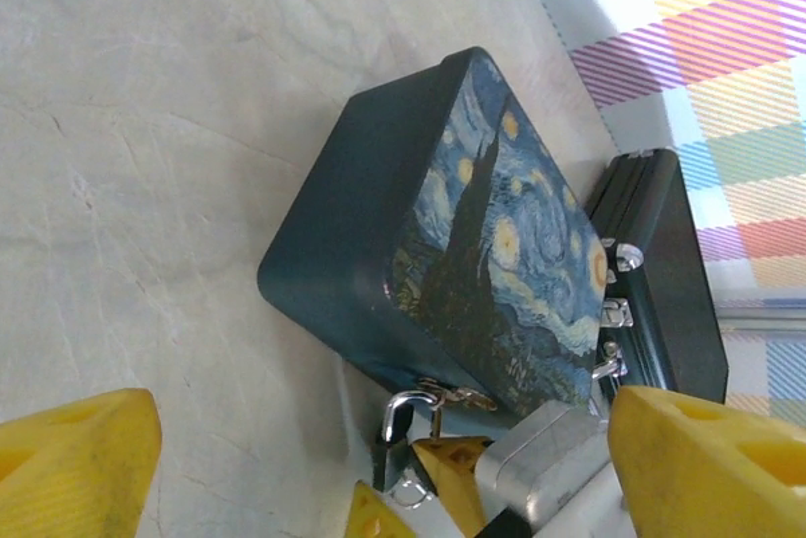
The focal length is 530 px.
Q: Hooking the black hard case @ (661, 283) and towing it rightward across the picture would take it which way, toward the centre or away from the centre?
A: away from the centre
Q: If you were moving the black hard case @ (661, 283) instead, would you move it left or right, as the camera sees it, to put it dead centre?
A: left
